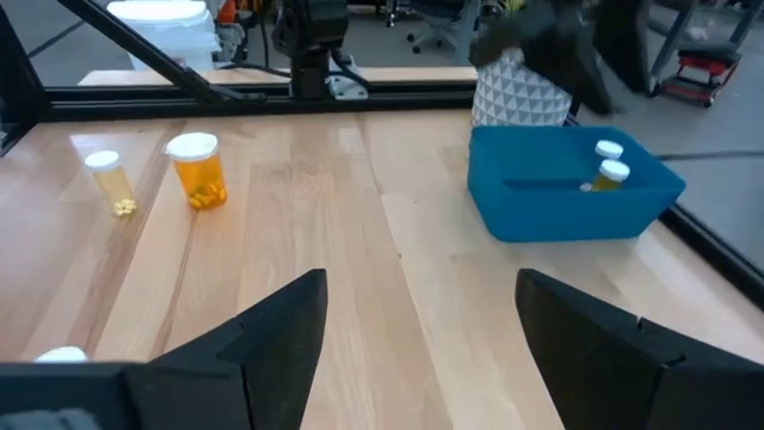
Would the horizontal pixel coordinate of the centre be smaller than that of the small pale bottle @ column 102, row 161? No.
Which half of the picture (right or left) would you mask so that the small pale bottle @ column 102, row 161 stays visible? Right.
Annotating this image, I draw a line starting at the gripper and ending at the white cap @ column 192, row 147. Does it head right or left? Left.
